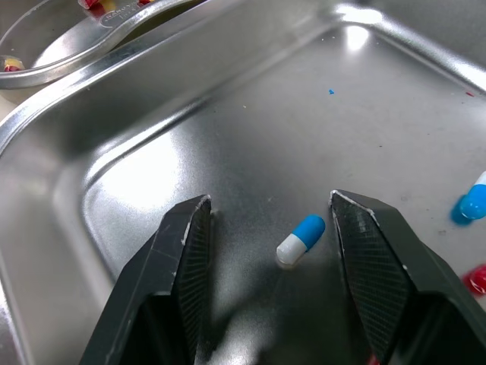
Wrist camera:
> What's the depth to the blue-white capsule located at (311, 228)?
10 cm
